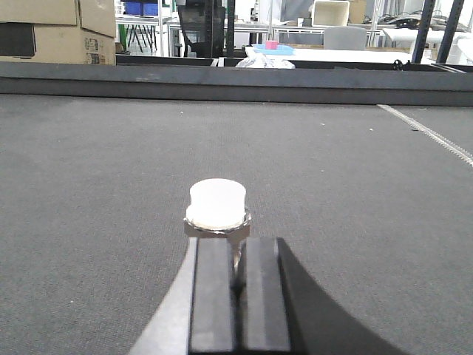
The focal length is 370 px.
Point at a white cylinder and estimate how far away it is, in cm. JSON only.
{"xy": [216, 208], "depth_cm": 24.8}
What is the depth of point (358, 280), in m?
0.33
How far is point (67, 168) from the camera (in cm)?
53.5
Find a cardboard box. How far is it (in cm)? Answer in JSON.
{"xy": [72, 31], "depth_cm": 88.1}
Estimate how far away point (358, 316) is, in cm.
29.8
